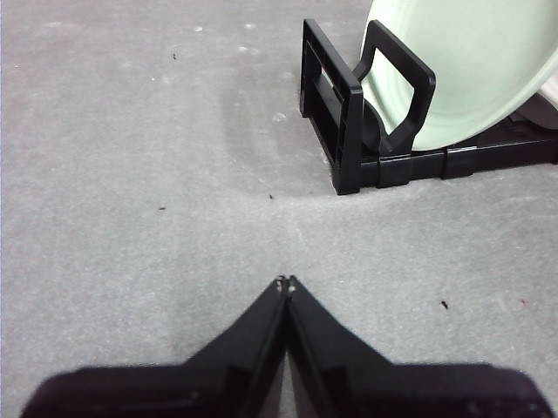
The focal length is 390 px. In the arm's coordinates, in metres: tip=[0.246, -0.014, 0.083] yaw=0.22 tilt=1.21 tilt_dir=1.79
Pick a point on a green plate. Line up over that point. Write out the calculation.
Green plate: at (471, 62)
Going straight down, the gripper lands at: (288, 410)
Error right in the picture: about 0.124 m
Error up in the picture: about 0.194 m
Picture right, in the arm's axes = (cos(yaw), sin(yaw)) = (cos(0.22), sin(0.22)) = (0.976, 0.218)
Picture up, in the arm's axes = (-sin(yaw), cos(yaw)) = (-0.218, 0.976)
Move = error right * picture right + error up * picture up = 0.124 * (0.976, 0.218) + 0.194 * (-0.218, 0.976) = (0.079, 0.216) m
Target = tip + move = (0.246, -0.014) + (0.079, 0.216) = (0.325, 0.202) m
Length of the move = sqrt(0.079^2 + 0.216^2) = 0.230 m
Already lined up (within 0.02 m)? 0.230 >= 0.02, so no
